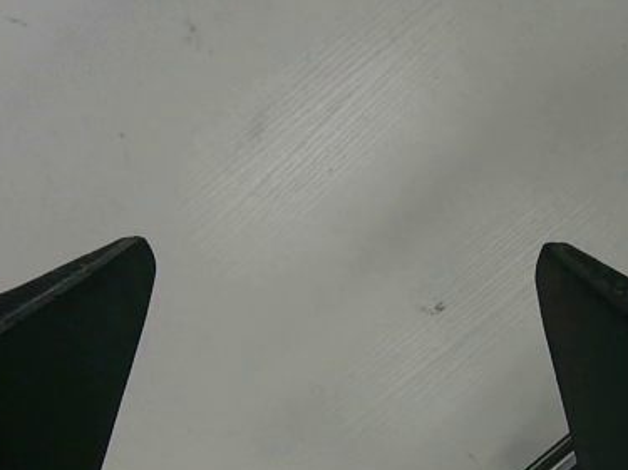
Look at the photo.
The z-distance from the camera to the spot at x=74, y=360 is 11.8 cm.
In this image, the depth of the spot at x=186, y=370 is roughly 52.1 cm.
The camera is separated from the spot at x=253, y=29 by 47.7 cm.
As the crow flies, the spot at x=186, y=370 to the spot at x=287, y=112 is 21.2 cm.
